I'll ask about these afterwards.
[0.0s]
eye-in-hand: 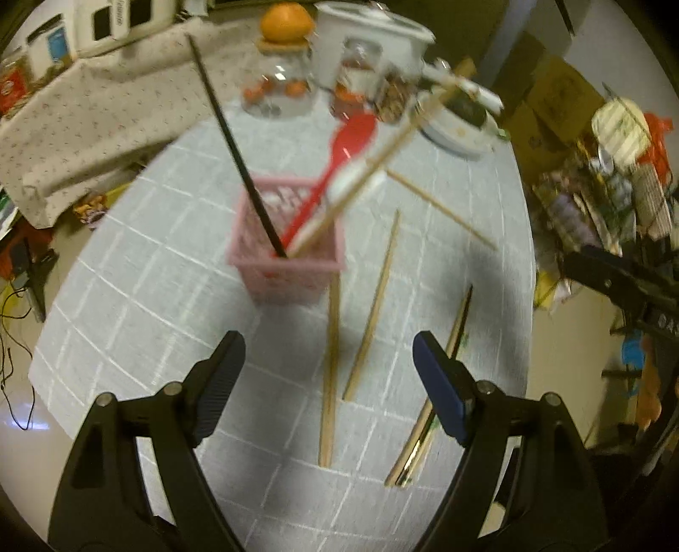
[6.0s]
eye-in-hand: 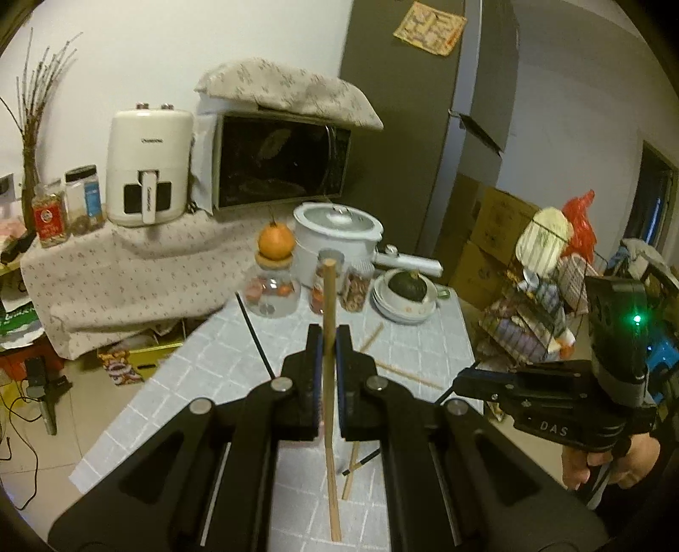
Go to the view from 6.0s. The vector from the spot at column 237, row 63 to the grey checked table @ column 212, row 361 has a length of 61.8cm.
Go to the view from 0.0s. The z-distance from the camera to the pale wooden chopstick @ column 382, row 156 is 13.7cm.
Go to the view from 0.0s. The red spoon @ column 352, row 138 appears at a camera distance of 17.2cm.
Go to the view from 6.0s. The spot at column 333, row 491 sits 26.3cm from the camera.
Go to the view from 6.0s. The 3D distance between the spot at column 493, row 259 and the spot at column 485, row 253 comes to 5.0cm.
